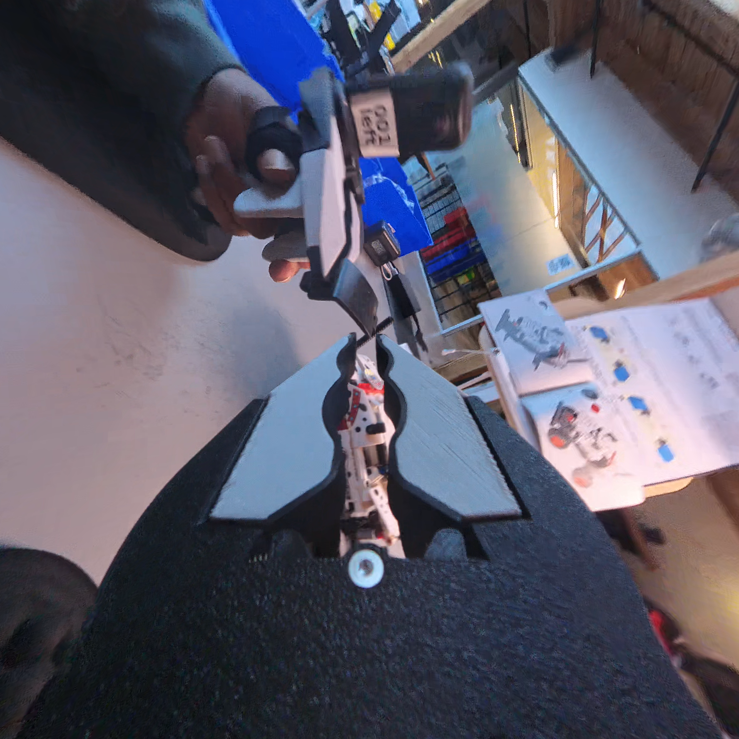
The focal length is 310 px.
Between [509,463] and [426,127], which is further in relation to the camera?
[426,127]

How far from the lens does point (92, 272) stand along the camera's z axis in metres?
0.190

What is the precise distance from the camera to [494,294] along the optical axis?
4673mm

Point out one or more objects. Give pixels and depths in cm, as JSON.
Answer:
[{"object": "open instruction booklet", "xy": [619, 400], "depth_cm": 50.0}]

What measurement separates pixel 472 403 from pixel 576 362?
53.0cm

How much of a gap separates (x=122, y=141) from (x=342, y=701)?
31.9 cm

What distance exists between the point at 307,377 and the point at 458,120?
208mm

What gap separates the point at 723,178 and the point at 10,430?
524.6 centimetres

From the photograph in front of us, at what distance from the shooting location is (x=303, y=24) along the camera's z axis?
46.6 cm

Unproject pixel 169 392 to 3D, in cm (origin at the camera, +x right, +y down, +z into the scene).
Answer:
(-13.1, 1.5, 20.4)

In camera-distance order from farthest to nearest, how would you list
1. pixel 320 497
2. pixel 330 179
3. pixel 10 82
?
pixel 10 82
pixel 330 179
pixel 320 497

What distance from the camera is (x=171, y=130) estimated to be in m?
0.213

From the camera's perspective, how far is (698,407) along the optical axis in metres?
0.497

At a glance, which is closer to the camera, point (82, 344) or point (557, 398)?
point (82, 344)

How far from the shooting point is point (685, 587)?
2.754 m

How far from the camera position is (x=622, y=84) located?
12.770 feet

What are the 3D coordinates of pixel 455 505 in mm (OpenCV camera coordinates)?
(18, 29, 66)

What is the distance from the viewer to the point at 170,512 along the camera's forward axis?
0.210 feet
